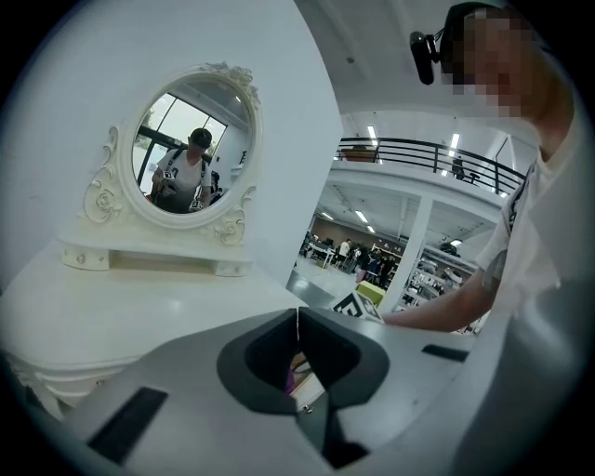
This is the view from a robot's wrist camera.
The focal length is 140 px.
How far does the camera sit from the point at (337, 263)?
Looks like 5.29 metres.
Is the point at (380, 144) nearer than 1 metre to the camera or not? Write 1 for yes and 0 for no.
0
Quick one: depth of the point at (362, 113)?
Estimated at 3.32 metres.
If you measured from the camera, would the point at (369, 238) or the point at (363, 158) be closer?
Closer: the point at (363, 158)
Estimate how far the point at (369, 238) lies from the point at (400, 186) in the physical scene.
Somewhere around 3.05 metres.
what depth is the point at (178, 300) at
Depth: 0.31 metres.
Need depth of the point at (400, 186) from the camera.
Somewhere near 2.12 metres.
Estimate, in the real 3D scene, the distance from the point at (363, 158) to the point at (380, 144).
Around 0.68 metres.
